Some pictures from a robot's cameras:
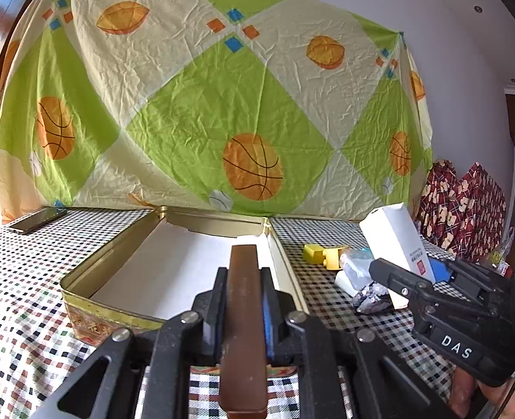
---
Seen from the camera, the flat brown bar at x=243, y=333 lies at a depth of 8 centimeters.
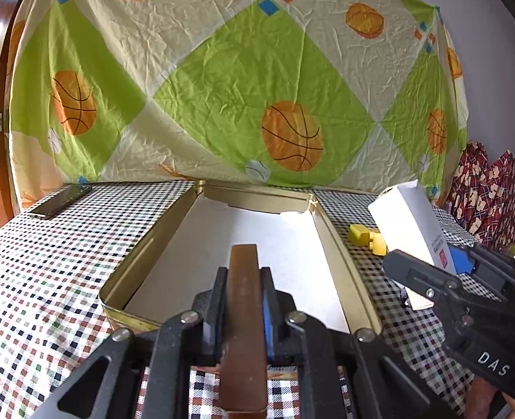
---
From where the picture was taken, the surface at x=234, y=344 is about 7 centimeters away.
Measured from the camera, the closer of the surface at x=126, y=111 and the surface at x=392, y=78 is the surface at x=126, y=111.
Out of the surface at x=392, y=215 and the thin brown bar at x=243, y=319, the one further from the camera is the surface at x=392, y=215.
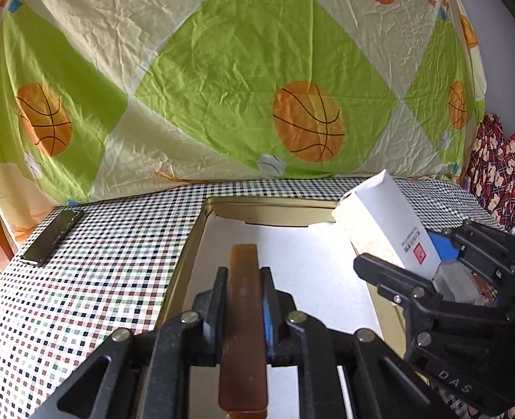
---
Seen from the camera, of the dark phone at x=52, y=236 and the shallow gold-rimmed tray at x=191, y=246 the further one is the dark phone.
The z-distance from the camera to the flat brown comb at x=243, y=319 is 8 centimeters.
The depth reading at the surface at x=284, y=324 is 7 centimeters.
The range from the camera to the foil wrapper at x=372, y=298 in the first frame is 21 centimeters.
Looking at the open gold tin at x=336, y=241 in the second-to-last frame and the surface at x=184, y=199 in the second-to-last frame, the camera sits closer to the open gold tin at x=336, y=241 in the second-to-last frame.
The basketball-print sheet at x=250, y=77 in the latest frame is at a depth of 33 centimeters.
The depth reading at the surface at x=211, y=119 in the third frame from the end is 47 centimeters.
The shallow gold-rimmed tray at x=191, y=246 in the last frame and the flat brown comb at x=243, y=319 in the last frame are 16 centimeters apart.
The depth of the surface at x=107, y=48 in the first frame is 34 centimeters.
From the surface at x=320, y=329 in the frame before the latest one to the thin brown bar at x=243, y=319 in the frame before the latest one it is 3 centimeters.
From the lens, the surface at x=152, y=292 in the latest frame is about 22 centimeters away.
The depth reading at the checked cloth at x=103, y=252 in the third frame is 26 centimeters.
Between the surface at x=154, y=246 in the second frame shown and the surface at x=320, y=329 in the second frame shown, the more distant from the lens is the surface at x=154, y=246 in the second frame shown.
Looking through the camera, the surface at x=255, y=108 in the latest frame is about 36 centimeters away.
